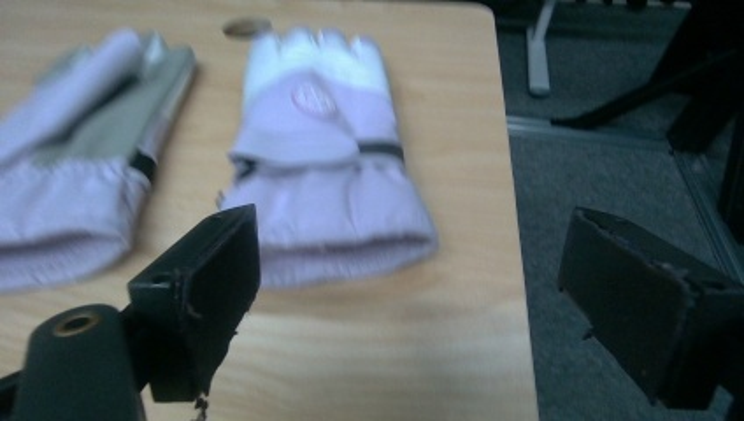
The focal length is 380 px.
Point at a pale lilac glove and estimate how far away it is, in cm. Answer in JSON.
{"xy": [344, 221], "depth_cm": 17.9}
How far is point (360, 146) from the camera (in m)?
0.216
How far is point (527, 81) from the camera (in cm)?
141.3
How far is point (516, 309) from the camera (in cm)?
18.6
